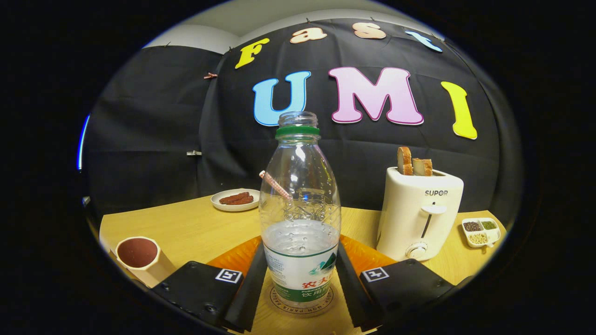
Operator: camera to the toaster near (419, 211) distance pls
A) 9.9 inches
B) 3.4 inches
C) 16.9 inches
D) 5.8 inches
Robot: D
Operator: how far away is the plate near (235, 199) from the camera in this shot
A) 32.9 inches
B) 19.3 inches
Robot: B
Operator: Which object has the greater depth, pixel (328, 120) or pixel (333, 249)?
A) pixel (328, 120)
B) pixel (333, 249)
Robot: A
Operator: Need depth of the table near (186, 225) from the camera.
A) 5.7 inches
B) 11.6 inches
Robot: B
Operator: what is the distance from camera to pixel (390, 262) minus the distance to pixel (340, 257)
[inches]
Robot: -0.9 inches
